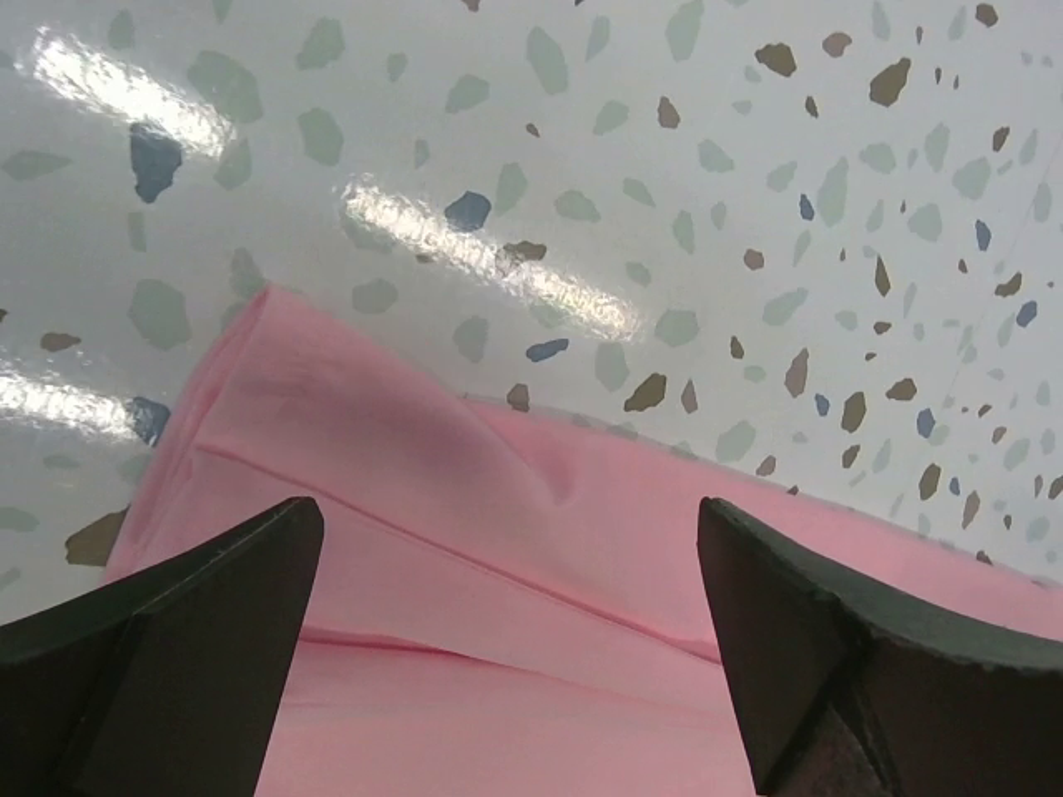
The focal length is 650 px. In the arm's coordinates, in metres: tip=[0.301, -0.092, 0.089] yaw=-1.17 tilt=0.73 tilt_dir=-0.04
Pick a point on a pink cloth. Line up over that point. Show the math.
Pink cloth: at (507, 640)
Going straight down, the gripper lands at: (442, 442)
Error right in the image ≈ 0.024 m
Error up in the image ≈ -0.079 m
Image right, in the arm's axes = (cos(yaw), sin(yaw)) = (cos(-1.17), sin(-1.17)) = (0.390, -0.921)
Image up, in the arm's axes = (-sin(yaw), cos(yaw)) = (0.921, 0.390)
Move = error right × image right + error up × image up = 0.024 × (0.390, -0.921) + (-0.079) × (0.921, 0.390) = (-0.063, -0.053) m
Goal = tip + move = (0.301, -0.092) + (-0.063, -0.053) = (0.238, -0.145) m
Length of the move = √((-0.063)² + (-0.053)²) = 0.082 m
Lined up already (within 0.02 m)? 0.082 ≥ 0.02, so no
